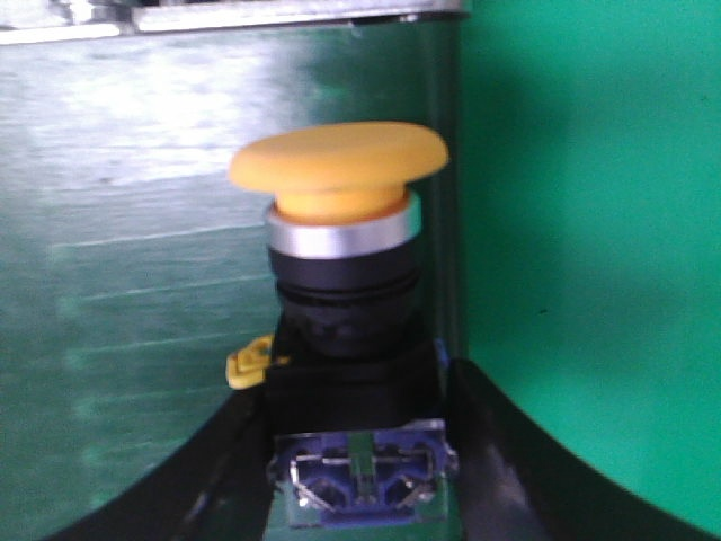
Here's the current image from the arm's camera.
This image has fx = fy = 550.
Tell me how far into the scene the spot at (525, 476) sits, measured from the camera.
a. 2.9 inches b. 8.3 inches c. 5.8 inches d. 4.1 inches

a.

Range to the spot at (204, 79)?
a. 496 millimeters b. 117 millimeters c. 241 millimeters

b.

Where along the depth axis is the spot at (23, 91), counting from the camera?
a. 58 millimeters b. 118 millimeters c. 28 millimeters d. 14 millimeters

b.

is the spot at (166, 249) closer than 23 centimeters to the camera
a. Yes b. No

a.

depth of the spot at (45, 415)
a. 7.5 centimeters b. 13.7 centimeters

b.

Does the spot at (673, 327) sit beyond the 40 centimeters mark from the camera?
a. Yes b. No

b.

